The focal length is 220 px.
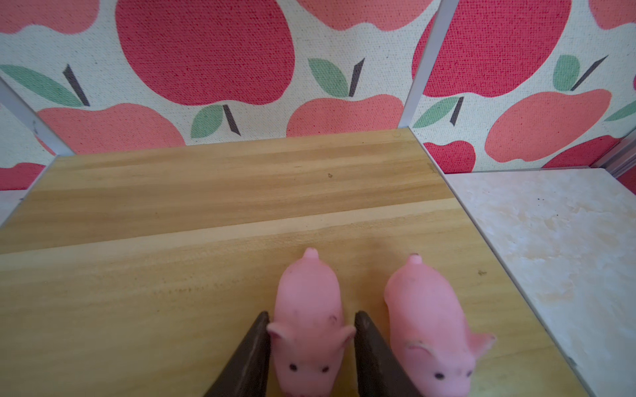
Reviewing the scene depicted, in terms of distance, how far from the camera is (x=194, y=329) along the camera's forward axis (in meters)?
0.104

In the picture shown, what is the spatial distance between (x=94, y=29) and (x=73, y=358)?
11.23 inches

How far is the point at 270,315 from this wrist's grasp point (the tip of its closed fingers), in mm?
25

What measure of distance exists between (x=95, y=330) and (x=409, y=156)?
0.213 meters

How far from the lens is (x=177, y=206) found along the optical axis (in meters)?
0.145

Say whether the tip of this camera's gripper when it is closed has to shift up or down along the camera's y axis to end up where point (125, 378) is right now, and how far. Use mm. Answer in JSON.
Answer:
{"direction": "down", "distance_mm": 21}

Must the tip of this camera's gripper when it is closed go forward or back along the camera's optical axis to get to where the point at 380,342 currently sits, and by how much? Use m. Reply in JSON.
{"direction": "back", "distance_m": 0.021}

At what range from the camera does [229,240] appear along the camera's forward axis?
132 millimetres

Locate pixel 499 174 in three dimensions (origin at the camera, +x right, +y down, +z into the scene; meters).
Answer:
(0.334, -0.034, 0.400)

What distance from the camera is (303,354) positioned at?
7.8cm

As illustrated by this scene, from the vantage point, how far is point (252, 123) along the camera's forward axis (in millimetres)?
317

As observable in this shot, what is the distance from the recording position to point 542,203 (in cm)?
36.3

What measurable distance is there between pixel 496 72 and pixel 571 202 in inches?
9.82

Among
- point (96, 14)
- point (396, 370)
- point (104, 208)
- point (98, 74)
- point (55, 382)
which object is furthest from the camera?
point (98, 74)

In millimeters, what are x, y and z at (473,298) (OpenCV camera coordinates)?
(82, 50, 114)

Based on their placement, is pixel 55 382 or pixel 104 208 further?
pixel 104 208

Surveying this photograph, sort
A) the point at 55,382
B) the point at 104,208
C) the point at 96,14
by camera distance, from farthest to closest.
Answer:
the point at 96,14, the point at 104,208, the point at 55,382

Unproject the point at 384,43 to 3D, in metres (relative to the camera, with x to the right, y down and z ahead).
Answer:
(0.084, -0.167, 0.263)

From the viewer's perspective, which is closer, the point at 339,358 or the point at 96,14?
the point at 339,358

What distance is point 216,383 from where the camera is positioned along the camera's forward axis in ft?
0.197

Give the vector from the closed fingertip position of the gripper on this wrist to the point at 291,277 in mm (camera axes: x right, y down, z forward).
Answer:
(-10, -17, 0)

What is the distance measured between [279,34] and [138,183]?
20.0 cm

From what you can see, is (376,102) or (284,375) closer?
(284,375)

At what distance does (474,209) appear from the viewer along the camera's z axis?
1.155 feet

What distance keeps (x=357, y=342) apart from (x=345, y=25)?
0.278 meters

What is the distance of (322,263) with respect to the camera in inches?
4.07

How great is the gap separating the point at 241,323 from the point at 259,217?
0.185 ft
